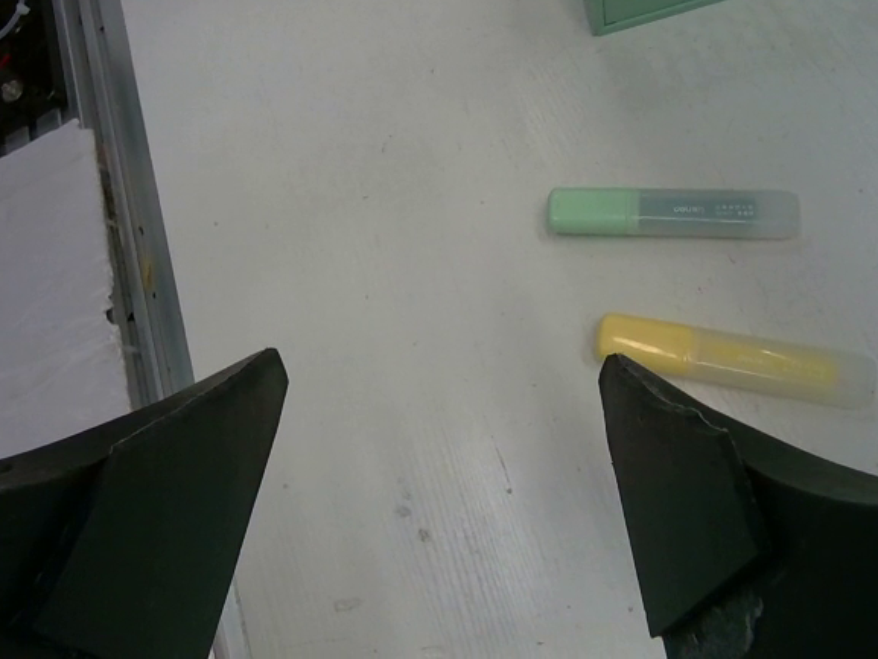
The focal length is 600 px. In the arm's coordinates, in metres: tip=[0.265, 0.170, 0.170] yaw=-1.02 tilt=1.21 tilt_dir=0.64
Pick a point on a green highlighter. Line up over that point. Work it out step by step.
Green highlighter: pixel (674, 212)
Spot straight below the gripper: (526, 430)
Gap right in the image ≈ 0.078 m
Gap up in the image ≈ 0.100 m
Image right, in the arm's axes = (cos(yaw), sin(yaw)) = (cos(-1.02), sin(-1.02)) = (0.523, -0.852)
Image up, in the arm's axes = (-sin(yaw), cos(yaw)) = (0.852, 0.523)
Move = gap right · image right + gap up · image up = 0.078 · (0.523, -0.852) + 0.100 · (0.852, 0.523) = (0.126, -0.014) m
Target = tip + move = (0.265, 0.170) + (0.126, -0.014) = (0.391, 0.156) m
Distance to move = √(0.126² + (-0.014)²) = 0.127 m
Lined up to begin with (within 0.02 m)? 0.127 ≥ 0.02, so no
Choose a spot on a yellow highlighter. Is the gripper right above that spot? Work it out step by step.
Yellow highlighter: pixel (735, 359)
Spot straight below the gripper: (526, 430)
Gap right in the image ≈ 0.097 m
Gap up in the image ≈ 0.027 m
Image right, in the arm's axes = (cos(yaw), sin(yaw)) = (cos(-1.02), sin(-1.02)) = (0.523, -0.852)
Image up, in the arm's axes = (-sin(yaw), cos(yaw)) = (0.852, 0.523)
Move = gap right · image right + gap up · image up = 0.097 · (0.523, -0.852) + 0.027 · (0.852, 0.523) = (0.074, -0.069) m
Target = tip + move = (0.265, 0.170) + (0.074, -0.069) = (0.339, 0.101) m
Distance to move = √(0.074² + (-0.069)²) = 0.101 m
Lined up (within 0.02 m)? 0.101 ≥ 0.02, so no
